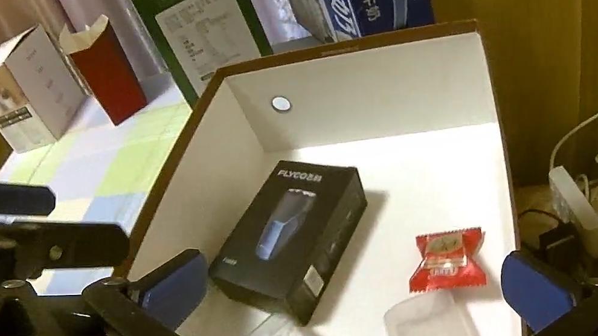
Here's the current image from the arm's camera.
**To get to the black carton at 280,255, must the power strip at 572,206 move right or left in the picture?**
left

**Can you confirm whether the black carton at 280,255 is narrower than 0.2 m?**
yes

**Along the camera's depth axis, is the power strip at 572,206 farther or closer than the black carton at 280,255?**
farther

